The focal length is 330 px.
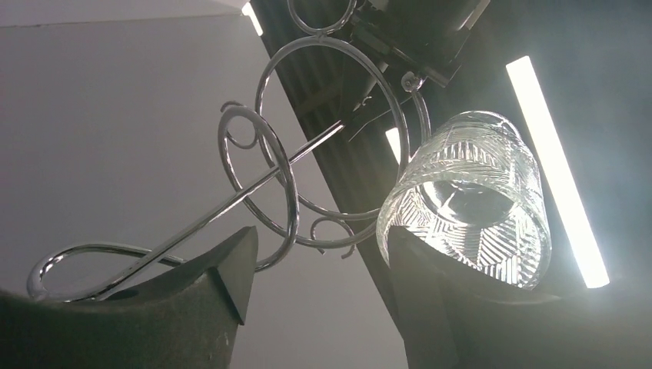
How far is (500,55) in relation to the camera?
5.175 feet

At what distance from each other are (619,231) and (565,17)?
1.007 metres

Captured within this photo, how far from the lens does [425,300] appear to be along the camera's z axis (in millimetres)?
98

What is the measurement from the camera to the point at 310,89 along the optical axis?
244.3 cm

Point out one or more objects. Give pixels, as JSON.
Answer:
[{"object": "clear wine glass", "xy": [470, 200]}]

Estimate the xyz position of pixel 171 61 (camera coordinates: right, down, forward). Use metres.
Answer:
(-0.335, -0.273, 0.711)

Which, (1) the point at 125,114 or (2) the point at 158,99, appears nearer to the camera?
(1) the point at 125,114

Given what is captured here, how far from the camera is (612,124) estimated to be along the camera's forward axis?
55.24 inches

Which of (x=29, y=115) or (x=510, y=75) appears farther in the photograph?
(x=510, y=75)

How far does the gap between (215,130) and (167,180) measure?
0.160 meters

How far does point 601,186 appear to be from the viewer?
152.2 centimetres

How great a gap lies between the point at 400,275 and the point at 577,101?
5.758ft

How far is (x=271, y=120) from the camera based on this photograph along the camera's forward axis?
869 mm

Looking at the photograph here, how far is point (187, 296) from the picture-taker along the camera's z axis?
7.8cm

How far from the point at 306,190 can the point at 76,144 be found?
50.5 centimetres

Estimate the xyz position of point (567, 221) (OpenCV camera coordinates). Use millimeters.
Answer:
(1153, 159, 1582)

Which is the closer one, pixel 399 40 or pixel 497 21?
pixel 399 40

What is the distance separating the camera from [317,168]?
94.1 centimetres
